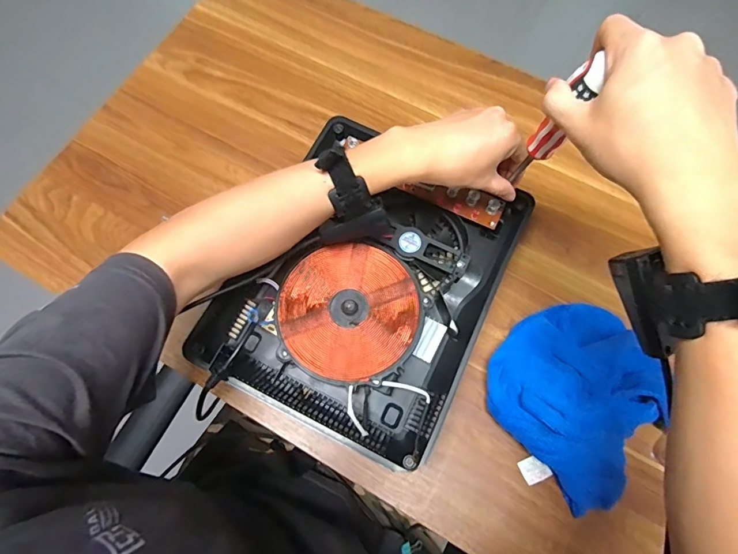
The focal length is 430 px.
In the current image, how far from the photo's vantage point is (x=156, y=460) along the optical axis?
55.7 cm

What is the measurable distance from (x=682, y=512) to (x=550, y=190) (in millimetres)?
407

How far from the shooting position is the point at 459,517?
0.450m

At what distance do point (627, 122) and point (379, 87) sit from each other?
17.71 inches

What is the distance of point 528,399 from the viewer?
43.8 centimetres

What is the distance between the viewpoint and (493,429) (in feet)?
1.546

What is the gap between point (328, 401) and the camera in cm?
47.3

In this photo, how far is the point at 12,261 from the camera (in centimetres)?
54.5

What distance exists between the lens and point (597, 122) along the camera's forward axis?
266 millimetres

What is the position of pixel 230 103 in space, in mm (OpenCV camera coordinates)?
(-201, -252, 620)

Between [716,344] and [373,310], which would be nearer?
[716,344]

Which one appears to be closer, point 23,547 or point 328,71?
point 23,547

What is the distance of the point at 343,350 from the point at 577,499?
0.269 meters

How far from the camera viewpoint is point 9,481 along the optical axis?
9.23 inches

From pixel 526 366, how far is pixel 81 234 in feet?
1.868

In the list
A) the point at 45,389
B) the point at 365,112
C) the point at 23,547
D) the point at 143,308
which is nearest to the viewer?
the point at 23,547

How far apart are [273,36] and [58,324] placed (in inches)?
21.62

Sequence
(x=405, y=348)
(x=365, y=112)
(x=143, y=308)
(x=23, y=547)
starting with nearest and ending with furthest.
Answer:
(x=23, y=547) → (x=143, y=308) → (x=405, y=348) → (x=365, y=112)

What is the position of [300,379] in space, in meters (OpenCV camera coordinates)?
(-0.077, 0.114, 0.476)

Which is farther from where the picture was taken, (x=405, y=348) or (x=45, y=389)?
(x=405, y=348)

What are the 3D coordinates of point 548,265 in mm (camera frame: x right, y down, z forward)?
(226, -15, 540)

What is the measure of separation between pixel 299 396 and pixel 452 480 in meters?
0.188

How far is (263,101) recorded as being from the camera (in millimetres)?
626
